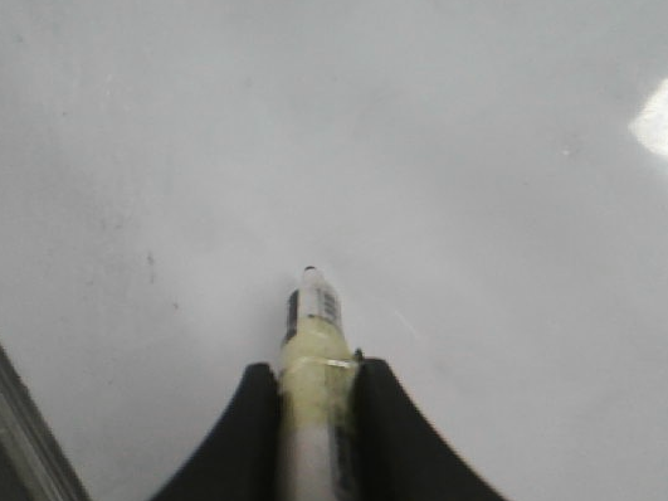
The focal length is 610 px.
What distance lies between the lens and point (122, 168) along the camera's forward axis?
24.3cm

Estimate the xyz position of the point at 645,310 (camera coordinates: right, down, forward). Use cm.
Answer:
(9.2, 1.8, 18.7)

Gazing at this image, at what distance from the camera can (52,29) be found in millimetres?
264

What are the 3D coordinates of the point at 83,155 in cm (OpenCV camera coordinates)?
(-10.2, -3.9, 24.9)

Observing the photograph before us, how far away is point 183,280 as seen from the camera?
0.229 meters

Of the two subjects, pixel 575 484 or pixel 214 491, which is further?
pixel 575 484

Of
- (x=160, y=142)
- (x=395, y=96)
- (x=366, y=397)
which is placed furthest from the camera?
(x=160, y=142)

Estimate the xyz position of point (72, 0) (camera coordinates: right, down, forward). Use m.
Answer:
(-0.113, -0.108, 0.264)

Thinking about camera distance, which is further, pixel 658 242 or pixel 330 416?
pixel 658 242

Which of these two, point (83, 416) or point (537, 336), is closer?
point (537, 336)

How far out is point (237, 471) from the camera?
0.078 meters

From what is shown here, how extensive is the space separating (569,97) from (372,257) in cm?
8.2

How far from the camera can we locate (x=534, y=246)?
197mm

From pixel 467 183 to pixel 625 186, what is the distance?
4.7 centimetres

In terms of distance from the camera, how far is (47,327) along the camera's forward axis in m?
0.244

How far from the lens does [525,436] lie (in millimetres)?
191

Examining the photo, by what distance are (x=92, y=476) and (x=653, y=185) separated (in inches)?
8.55

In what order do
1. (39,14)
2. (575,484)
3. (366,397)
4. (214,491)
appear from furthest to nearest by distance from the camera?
(39,14) → (575,484) → (366,397) → (214,491)

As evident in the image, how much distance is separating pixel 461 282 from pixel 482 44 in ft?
0.267

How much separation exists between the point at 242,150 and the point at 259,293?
5.5 centimetres

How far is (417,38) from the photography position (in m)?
0.218

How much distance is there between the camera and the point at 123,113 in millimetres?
247

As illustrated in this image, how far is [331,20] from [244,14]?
0.036m
